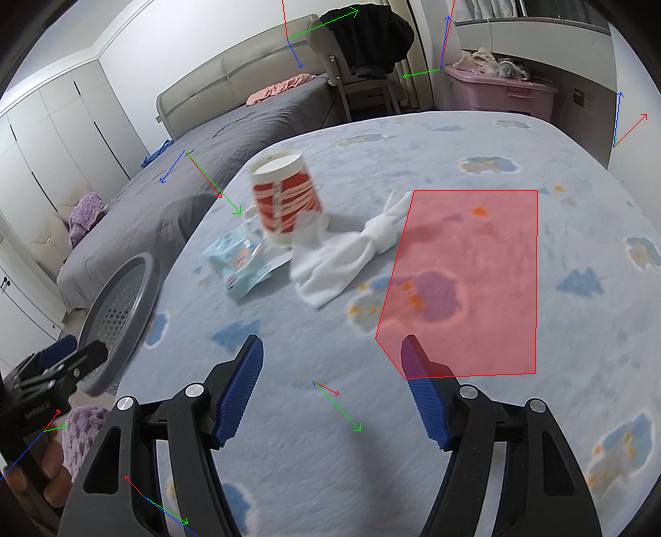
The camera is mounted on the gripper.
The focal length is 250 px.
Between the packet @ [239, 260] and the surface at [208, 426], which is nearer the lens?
The surface at [208, 426].
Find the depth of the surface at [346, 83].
1195 millimetres.
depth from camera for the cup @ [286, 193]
214 millimetres.
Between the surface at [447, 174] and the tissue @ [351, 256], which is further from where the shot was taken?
The surface at [447, 174].
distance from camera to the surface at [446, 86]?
1144 millimetres.
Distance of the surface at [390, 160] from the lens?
320 millimetres.
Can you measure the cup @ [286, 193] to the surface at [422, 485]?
240 millimetres.
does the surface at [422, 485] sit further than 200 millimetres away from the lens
No.
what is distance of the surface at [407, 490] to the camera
101 millimetres.
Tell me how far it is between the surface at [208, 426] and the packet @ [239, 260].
191 millimetres.
